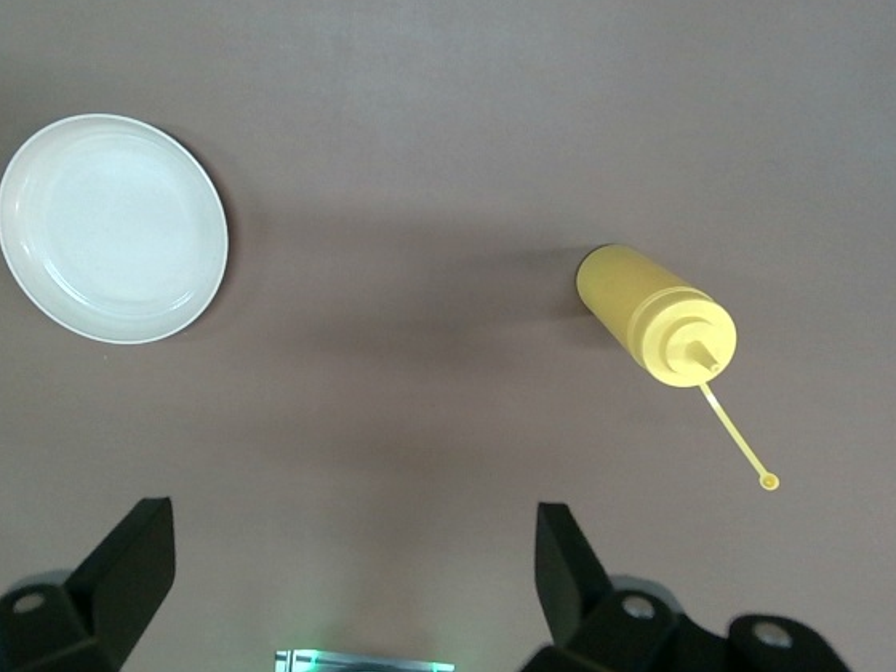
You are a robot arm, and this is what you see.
The real width of the white plate is roughly 200 millimeters.
A straight line from the white plate at pixel (114, 240) to the yellow squeeze bottle at pixel (672, 328) would be 460 millimeters long.
From where the picture was taken, the yellow squeeze bottle is about 389 millimeters away.
